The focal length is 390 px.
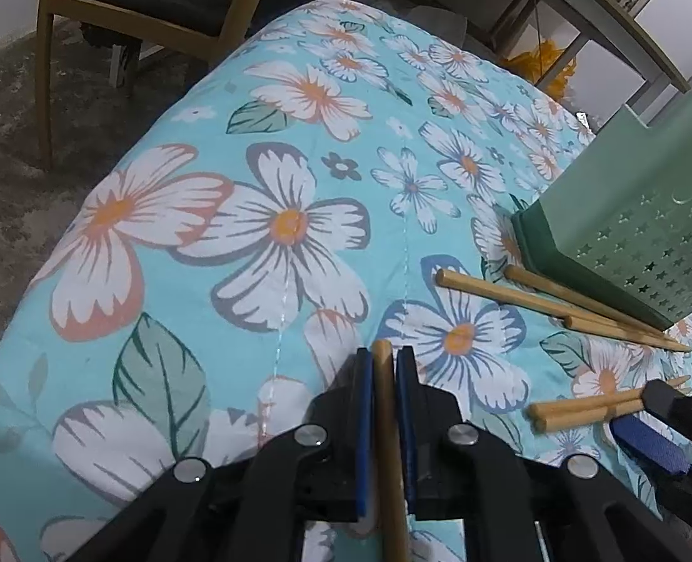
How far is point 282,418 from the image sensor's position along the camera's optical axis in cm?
9.5

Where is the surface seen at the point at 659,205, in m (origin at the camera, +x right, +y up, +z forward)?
(0.161, 0.038, 0.148)

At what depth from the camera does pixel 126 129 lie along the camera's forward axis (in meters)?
0.755

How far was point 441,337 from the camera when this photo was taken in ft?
0.458

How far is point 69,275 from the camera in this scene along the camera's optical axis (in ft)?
0.298

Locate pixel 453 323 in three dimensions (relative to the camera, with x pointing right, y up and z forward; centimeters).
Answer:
(4.2, -1.7, 14.7)

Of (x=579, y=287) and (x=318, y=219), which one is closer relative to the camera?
(x=318, y=219)

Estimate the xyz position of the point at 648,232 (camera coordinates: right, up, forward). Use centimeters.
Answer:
(16.6, 2.6, 16.3)

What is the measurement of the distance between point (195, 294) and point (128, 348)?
0.025 m

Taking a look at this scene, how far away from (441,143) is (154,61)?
41.83 inches

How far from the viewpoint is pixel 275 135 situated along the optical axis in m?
0.150

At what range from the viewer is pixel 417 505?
6.7cm

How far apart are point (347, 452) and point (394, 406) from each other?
0.033 meters

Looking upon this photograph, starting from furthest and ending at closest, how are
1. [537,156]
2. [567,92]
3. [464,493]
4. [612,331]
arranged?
[567,92] > [537,156] > [612,331] > [464,493]

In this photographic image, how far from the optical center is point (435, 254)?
0.537 ft

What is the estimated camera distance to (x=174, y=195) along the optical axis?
11.5 cm

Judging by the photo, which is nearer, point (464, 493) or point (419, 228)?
point (464, 493)

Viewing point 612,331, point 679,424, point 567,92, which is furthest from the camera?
point 567,92

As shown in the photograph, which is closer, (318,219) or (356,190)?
(318,219)

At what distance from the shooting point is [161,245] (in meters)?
0.104

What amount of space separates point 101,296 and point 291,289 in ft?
0.188

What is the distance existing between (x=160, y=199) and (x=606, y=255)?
0.219m

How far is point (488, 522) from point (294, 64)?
0.731 feet
